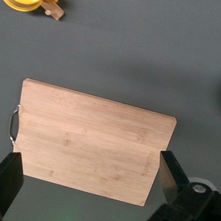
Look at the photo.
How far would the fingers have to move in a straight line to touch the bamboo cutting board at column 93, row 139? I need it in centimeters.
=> 36cm
